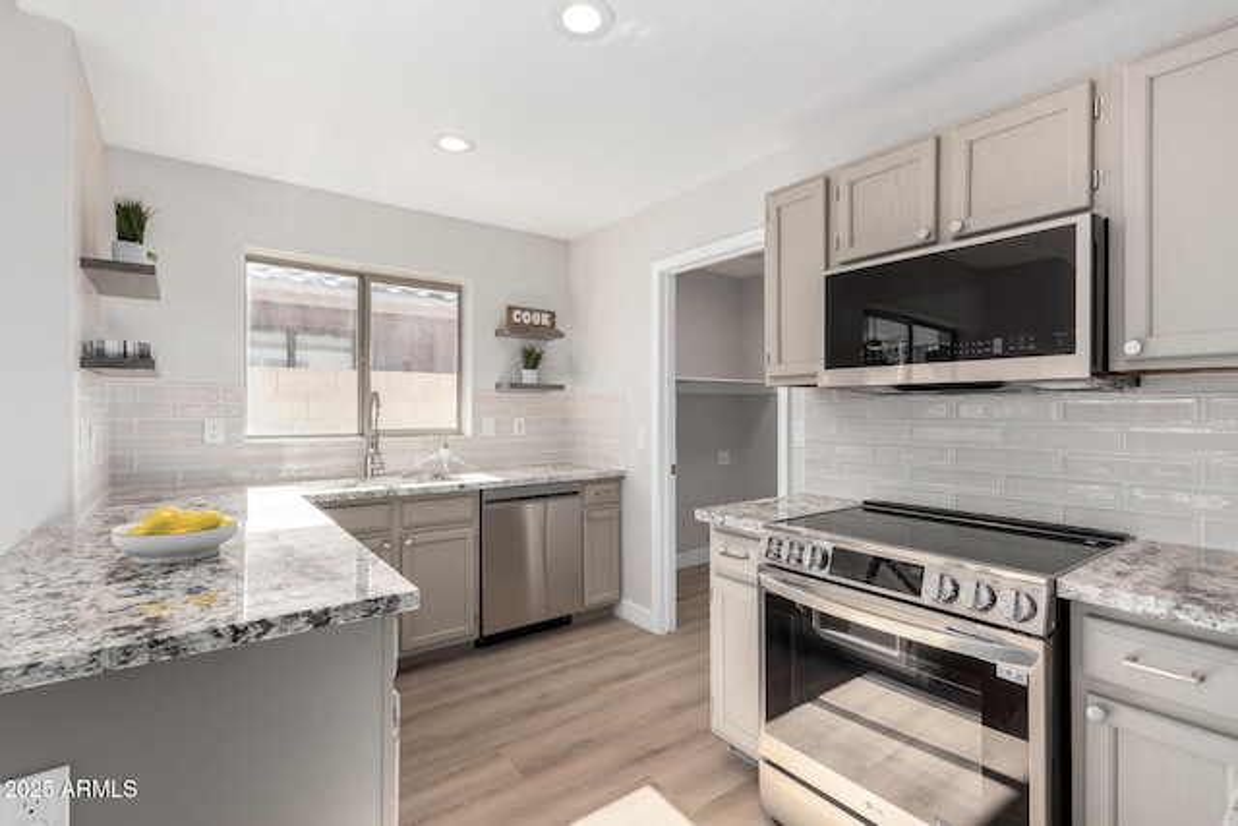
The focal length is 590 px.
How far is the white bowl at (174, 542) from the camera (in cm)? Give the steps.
Endpoints: (110, 537), (235, 534)
True span ≈ 29.1 cm
Span in pixels = √((235 − 110)² + (537 − 534)²) = 125 px
Distance from the camera = focal length × true span / span in pixels = 590 × 29.1 / 125 = 137.4 cm
